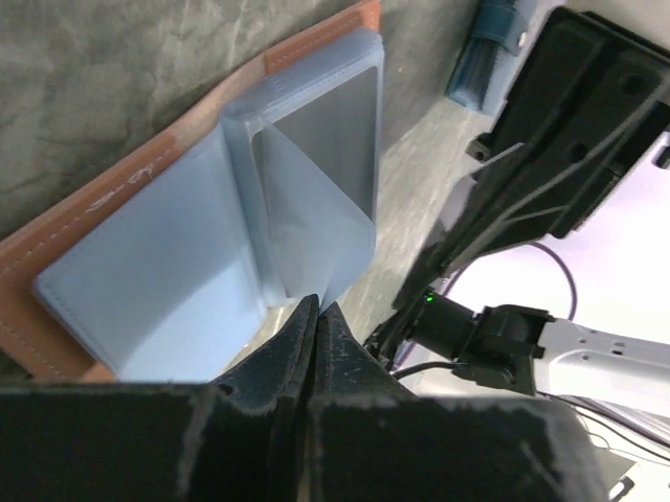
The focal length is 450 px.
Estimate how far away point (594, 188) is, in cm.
23.1
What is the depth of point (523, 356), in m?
0.431
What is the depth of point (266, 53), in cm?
13.9
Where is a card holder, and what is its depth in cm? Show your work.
Position in the image: (241, 235)
Edges: (103, 363), (379, 114)
Apparent size = √((379 − 103)² + (363 − 114)²) = 372 px
Actual size ≈ 12.3 cm
Depth = focal length × actual size ÷ apparent size = 450 × 12.3 ÷ 372 = 14.9 cm
